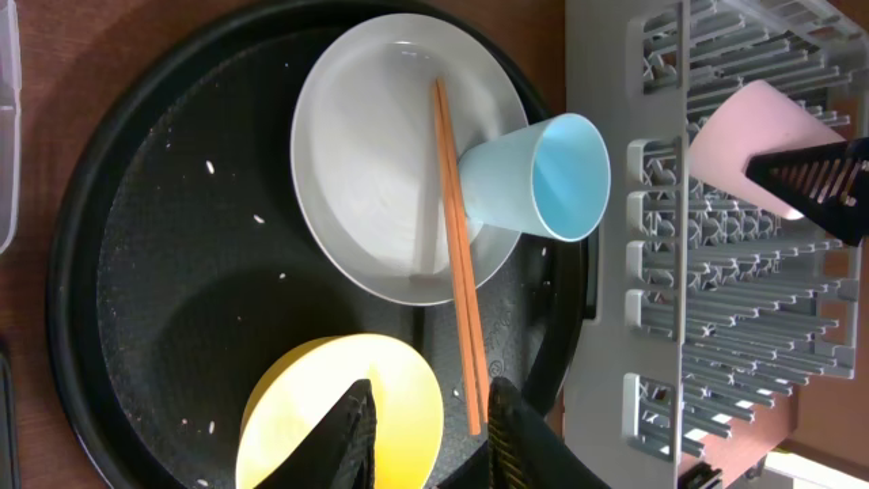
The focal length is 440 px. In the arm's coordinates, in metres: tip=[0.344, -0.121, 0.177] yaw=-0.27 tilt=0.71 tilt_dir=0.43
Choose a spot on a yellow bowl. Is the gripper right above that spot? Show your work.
Yellow bowl: at (308, 378)
Going straight down, the gripper lands at: (252, 296)
Error right in the image: about 0.019 m
Error up in the image: about -0.038 m
Image right, in the arm's axes = (cos(yaw), sin(yaw)) = (cos(-0.27), sin(-0.27)) = (0.964, -0.267)
Image up, in the arm's axes = (-sin(yaw), cos(yaw)) = (0.267, 0.964)
Move = error right * image right + error up * image up = 0.019 * (0.964, -0.267) + (-0.038) * (0.267, 0.964) = (0.008, -0.042) m
Goal = tip + move = (0.344, -0.121) + (0.008, -0.042) = (0.352, -0.163) m
Distance to move = sqrt(0.008^2 + (-0.042)^2) = 0.043 m
Lined up (within 0.02 m)? 0.043 >= 0.02, so no
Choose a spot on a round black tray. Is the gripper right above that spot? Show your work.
Round black tray: at (194, 290)
Going straight down, the gripper lands at: (252, 296)
Error right in the image: about -0.029 m
Error up in the image: about 0.005 m
Image right, in the arm's axes = (cos(yaw), sin(yaw)) = (cos(-0.27), sin(-0.27)) = (0.964, -0.267)
Image up, in the arm's axes = (-sin(yaw), cos(yaw)) = (0.267, 0.964)
Move = error right * image right + error up * image up = -0.029 * (0.964, -0.267) + 0.005 * (0.267, 0.964) = (-0.027, 0.013) m
Goal = tip + move = (0.344, -0.121) + (-0.027, 0.013) = (0.317, -0.108) m
Distance to move = sqrt((-0.027)^2 + 0.013^2) = 0.030 m
Lined up (within 0.02 m)? 0.030 >= 0.02, so no
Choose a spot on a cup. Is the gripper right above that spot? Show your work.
Cup: at (511, 201)
Going straight down, the gripper lands at: (252, 296)
Error right in the image: about 0.134 m
Error up in the image: about 0.057 m
Image right, in the arm's axes = (cos(yaw), sin(yaw)) = (cos(-0.27), sin(-0.27)) = (0.964, -0.267)
Image up, in the arm's axes = (-sin(yaw), cos(yaw)) = (0.267, 0.964)
Move = error right * image right + error up * image up = 0.134 * (0.964, -0.267) + 0.057 * (0.267, 0.964) = (0.144, 0.019) m
Goal = tip + move = (0.344, -0.121) + (0.144, 0.019) = (0.488, -0.102) m
Distance to move = sqrt(0.144^2 + 0.019^2) = 0.145 m
Lined up (within 0.02 m)? 0.145 >= 0.02, so no
